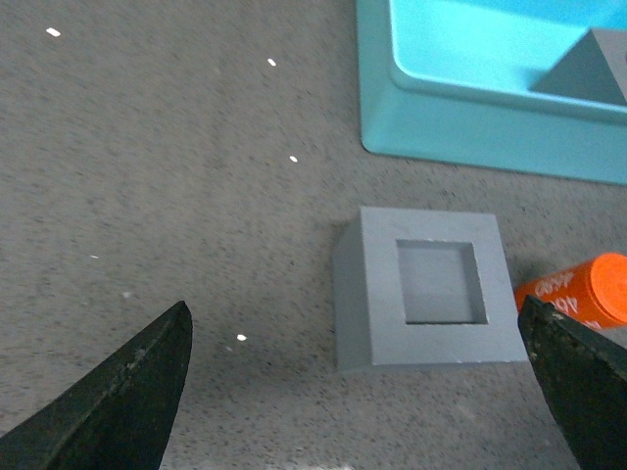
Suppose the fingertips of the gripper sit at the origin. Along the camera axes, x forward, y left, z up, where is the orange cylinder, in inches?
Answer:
(5.8, -6.6, -0.5)
